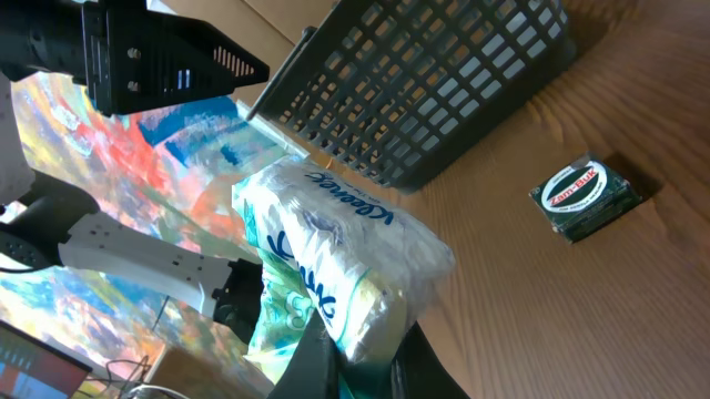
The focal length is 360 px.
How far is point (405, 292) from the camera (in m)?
0.06
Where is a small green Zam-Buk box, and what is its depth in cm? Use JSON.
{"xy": [585, 197], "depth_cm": 29.2}
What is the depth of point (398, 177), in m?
0.57
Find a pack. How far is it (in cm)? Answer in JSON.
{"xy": [334, 255], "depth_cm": 6.7}
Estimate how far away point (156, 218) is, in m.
1.16
